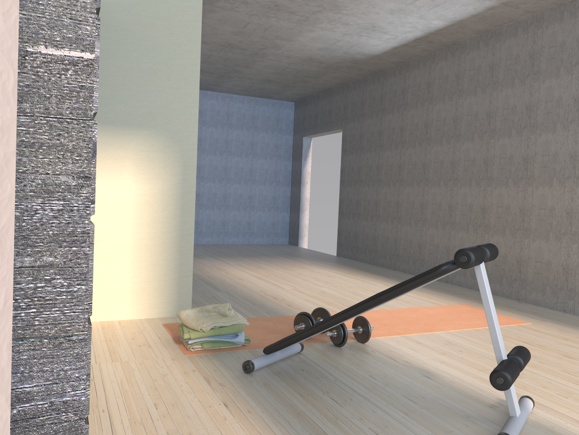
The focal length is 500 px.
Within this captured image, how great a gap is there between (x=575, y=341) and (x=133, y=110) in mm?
3495

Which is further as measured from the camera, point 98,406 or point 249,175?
point 249,175

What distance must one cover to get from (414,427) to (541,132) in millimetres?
3655

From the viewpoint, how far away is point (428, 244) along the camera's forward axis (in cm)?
614

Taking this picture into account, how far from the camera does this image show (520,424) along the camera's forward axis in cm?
202

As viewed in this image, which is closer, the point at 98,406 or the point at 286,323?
the point at 98,406

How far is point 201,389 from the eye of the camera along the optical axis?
236 cm

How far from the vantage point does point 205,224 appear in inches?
361

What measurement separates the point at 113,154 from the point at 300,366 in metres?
1.93

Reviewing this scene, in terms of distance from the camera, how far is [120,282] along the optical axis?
3.54 metres

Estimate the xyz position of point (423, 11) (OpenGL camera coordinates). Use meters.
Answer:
(1.29, 1.99, -4.83)

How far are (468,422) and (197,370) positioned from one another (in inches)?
52.4

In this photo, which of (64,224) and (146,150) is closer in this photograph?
(64,224)

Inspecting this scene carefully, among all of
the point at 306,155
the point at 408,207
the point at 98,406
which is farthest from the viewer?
the point at 306,155

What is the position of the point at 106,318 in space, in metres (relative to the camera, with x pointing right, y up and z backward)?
(-1.28, -0.71, -3.52)

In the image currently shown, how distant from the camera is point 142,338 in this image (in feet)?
10.3

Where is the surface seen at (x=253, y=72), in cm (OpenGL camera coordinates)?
(-54, 218, -752)

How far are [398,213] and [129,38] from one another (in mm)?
4279

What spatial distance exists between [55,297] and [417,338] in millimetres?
3111

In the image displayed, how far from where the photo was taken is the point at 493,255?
87.8 inches

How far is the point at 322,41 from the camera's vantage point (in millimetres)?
5890

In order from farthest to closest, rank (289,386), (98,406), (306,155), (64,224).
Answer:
(306,155) → (289,386) → (98,406) → (64,224)

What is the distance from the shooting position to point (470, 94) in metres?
5.56
